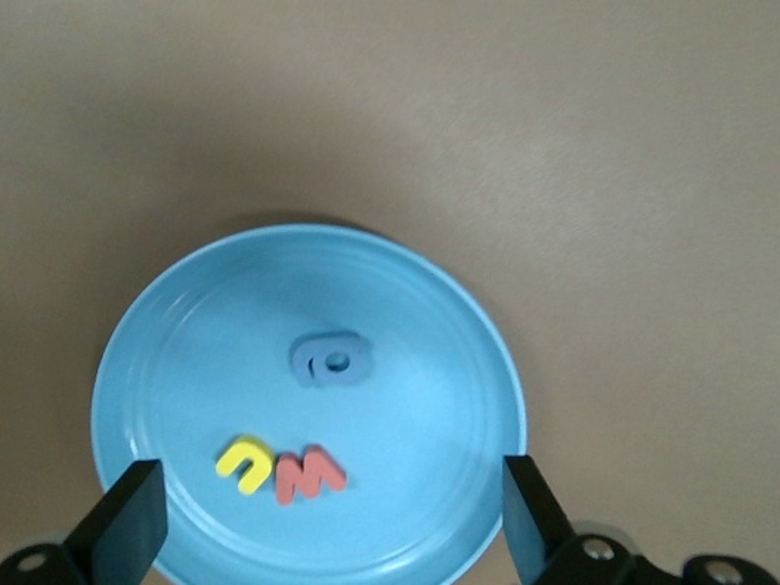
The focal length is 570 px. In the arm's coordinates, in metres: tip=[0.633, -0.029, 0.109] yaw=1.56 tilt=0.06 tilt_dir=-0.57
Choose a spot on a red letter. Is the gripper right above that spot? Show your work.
Red letter: pixel (306, 474)
Going straight down, the gripper lands at: (354, 349)
Error right in the image ≈ -0.024 m
Error up in the image ≈ -0.063 m
Image right, in the arm's axes = (cos(yaw), sin(yaw)) = (cos(1.56), sin(1.56)) = (0.011, 1.000)
Image up, in the arm's axes = (-sin(yaw), cos(yaw)) = (-1.000, 0.011)
Move = error right × image right + error up × image up = -0.024 × (0.011, 1.000) + (-0.063) × (-1.000, 0.011) = (0.063, -0.025) m
Target = tip + move = (0.633, -0.029) + (0.063, -0.025) = (0.696, -0.054) m
Distance to move = √(0.063² + (-0.025)²) = 0.068 m
Lined up (within 0.02 m)? 0.068 ≥ 0.02, so no
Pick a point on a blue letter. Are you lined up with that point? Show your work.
Blue letter: pixel (333, 361)
Going straight down, the gripper lands at: (354, 349)
Error right in the image ≈ -0.010 m
Error up in the image ≈ -0.007 m
Image right, in the arm's axes = (cos(yaw), sin(yaw)) = (cos(1.56), sin(1.56)) = (0.011, 1.000)
Image up, in the arm's axes = (-sin(yaw), cos(yaw)) = (-1.000, 0.011)
Move = error right × image right + error up × image up = -0.010 × (0.011, 1.000) + (-0.007) × (-1.000, 0.011) = (0.007, -0.010) m
Target = tip + move = (0.633, -0.029) + (0.007, -0.010) = (0.640, -0.039) m
Distance to move = √(0.007² + (-0.010)²) = 0.012 m
Lined up (within 0.02 m)? 0.012 < 0.02, so yes
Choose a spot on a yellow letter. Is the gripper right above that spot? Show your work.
Yellow letter: pixel (248, 455)
Going straight down, the gripper lands at: (354, 349)
Error right in the image ≈ -0.051 m
Error up in the image ≈ -0.053 m
Image right, in the arm's axes = (cos(yaw), sin(yaw)) = (cos(1.56), sin(1.56)) = (0.011, 1.000)
Image up, in the arm's axes = (-sin(yaw), cos(yaw)) = (-1.000, 0.011)
Move = error right × image right + error up × image up = -0.051 × (0.011, 1.000) + (-0.053) × (-1.000, 0.011) = (0.052, -0.052) m
Target = tip + move = (0.633, -0.029) + (0.052, -0.052) = (0.685, -0.081) m
Distance to move = √(0.052² + (-0.052)²) = 0.074 m
Lined up (within 0.02 m)? 0.074 ≥ 0.02, so no
